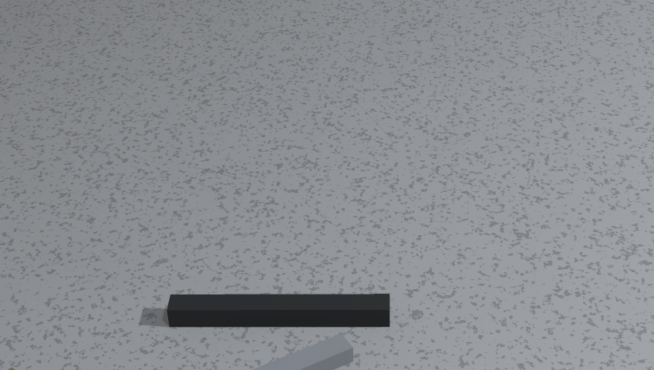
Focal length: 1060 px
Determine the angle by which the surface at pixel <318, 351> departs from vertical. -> Around 90°
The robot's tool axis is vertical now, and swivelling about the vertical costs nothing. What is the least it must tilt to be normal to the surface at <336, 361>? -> Around 90°
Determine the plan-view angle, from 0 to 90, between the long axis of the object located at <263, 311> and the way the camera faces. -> Around 87°
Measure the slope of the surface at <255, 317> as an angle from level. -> Around 90°
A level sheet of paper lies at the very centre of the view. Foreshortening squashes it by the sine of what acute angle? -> Around 35°
